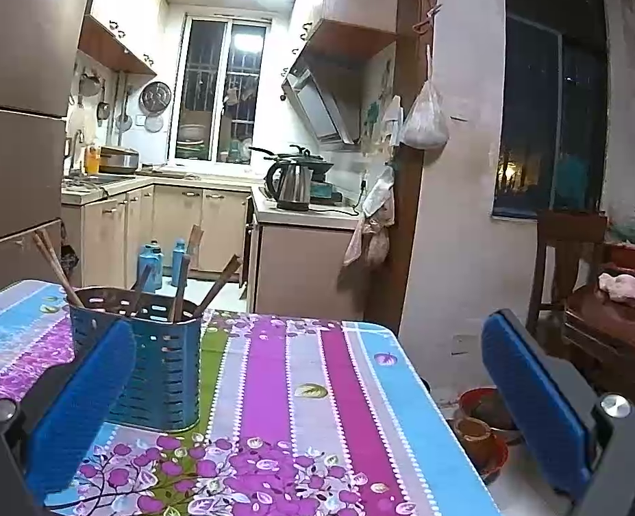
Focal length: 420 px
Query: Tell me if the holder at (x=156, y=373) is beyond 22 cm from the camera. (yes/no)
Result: yes
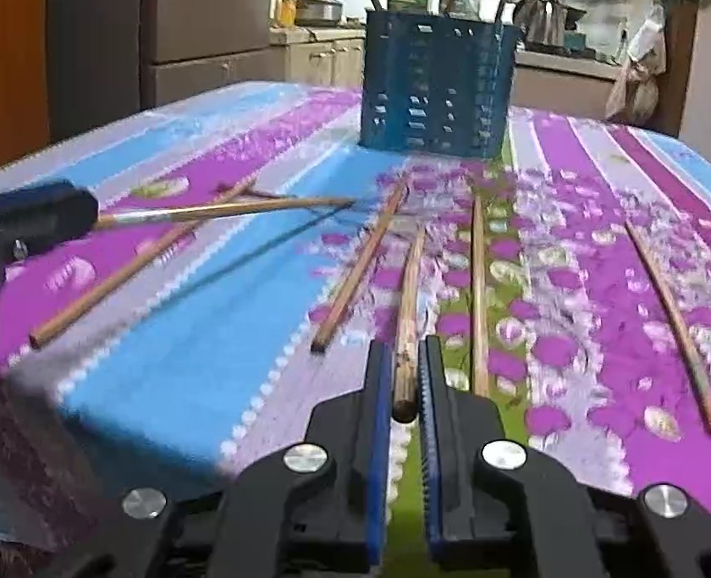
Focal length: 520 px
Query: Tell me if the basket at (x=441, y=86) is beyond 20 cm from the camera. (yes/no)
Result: yes
